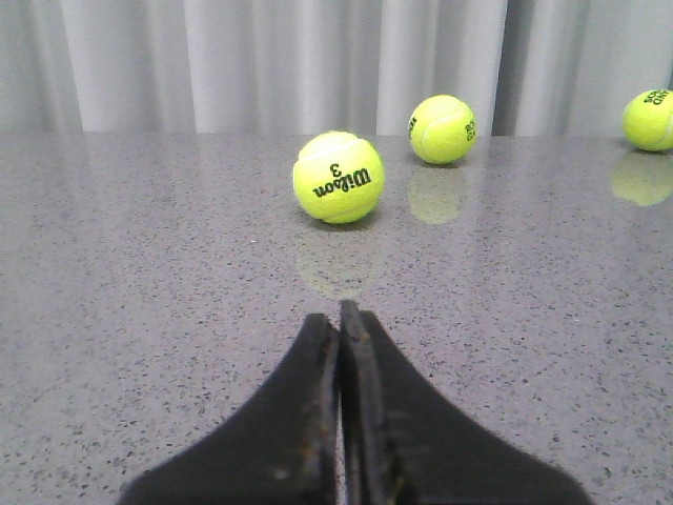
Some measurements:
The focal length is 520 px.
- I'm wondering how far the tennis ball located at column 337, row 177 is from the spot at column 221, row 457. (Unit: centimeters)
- around 29.0 cm
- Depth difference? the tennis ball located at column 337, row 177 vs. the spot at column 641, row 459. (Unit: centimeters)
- around 15.5 cm
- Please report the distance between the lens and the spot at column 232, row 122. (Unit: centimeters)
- around 62.9 cm
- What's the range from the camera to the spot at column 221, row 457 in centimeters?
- around 6.2 cm
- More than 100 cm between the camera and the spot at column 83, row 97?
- no
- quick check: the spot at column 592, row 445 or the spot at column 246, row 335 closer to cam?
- the spot at column 592, row 445
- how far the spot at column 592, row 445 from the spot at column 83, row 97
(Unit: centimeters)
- around 60.9 cm
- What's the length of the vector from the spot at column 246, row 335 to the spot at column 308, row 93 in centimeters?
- around 39.1 cm
